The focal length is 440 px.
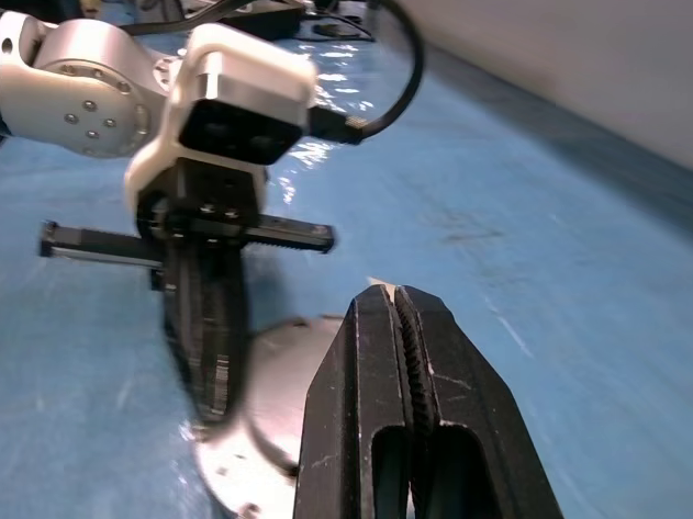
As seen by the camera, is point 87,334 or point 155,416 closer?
point 155,416

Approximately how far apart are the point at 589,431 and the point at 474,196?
0.751 ft

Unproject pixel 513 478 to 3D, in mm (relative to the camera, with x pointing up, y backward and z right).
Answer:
(-28, -56, 22)

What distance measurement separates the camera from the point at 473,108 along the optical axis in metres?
0.598

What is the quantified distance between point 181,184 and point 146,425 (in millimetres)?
109

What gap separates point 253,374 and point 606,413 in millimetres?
178

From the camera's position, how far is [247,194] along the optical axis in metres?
0.188

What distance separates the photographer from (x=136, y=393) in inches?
8.05

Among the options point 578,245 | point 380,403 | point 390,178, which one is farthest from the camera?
point 390,178

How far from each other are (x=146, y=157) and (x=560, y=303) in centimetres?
25.7

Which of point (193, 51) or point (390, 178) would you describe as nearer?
point (193, 51)

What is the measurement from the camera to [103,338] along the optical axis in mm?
228

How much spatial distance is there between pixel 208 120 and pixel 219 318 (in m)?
0.075

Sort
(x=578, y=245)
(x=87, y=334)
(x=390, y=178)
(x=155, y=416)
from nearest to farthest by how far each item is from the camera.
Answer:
1. (x=155, y=416)
2. (x=87, y=334)
3. (x=578, y=245)
4. (x=390, y=178)

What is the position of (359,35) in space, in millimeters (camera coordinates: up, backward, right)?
(479, -923, 29)

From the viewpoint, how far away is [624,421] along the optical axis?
21.6 centimetres

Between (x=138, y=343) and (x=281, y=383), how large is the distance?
104 mm

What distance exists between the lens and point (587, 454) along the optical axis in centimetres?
20.0

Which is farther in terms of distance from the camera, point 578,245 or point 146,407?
point 578,245

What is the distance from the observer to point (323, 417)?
0.064 m

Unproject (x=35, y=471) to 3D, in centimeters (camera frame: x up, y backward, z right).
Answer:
(-8.6, -17.3, -12.6)

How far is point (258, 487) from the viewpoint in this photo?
0.141 metres

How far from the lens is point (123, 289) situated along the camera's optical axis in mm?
257
